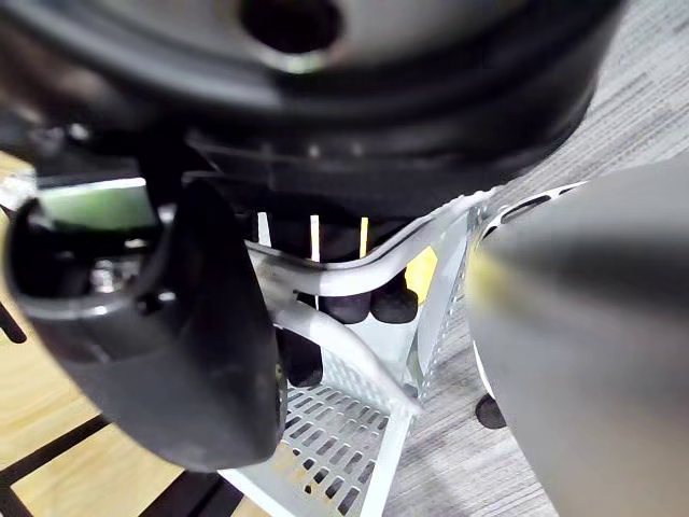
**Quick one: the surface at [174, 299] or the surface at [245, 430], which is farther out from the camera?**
The surface at [245, 430] is farther.

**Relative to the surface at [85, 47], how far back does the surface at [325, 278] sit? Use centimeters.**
4.6 cm, approximately.

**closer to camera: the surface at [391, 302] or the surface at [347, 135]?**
Looks like the surface at [347, 135].

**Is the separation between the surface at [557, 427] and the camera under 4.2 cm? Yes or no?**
no

